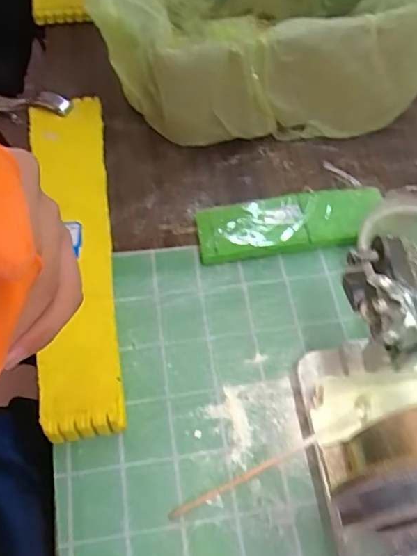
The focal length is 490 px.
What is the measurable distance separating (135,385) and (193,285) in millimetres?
103

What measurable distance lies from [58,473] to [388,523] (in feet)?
0.849

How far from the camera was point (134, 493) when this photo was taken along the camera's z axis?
346 mm

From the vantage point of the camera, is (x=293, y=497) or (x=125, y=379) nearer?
(x=293, y=497)

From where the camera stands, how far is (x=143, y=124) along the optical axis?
0.570 m

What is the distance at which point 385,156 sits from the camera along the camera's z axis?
1.767 ft

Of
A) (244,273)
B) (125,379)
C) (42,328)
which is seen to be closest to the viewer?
(42,328)

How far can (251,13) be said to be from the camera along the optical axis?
58.6 centimetres

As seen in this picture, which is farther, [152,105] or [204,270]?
[152,105]

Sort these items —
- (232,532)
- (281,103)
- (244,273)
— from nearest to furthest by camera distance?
1. (232,532)
2. (244,273)
3. (281,103)

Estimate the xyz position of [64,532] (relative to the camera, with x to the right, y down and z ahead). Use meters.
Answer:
(-0.100, 0.178, 0.334)

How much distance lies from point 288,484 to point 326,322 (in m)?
0.143

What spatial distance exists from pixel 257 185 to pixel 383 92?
0.506ft

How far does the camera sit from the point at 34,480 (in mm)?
423

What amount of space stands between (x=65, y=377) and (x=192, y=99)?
0.287 m

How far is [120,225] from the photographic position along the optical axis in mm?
492

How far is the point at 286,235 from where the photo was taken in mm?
457

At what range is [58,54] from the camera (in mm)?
705

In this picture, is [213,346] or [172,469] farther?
[213,346]

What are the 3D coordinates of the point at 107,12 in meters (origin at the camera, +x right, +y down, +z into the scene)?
(-0.094, -0.251, 0.517)

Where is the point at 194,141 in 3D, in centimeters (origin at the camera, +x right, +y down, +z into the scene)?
(-1.3, -14.0, 53.8)

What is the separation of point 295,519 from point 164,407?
13.0 centimetres

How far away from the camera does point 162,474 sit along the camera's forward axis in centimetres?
35.2
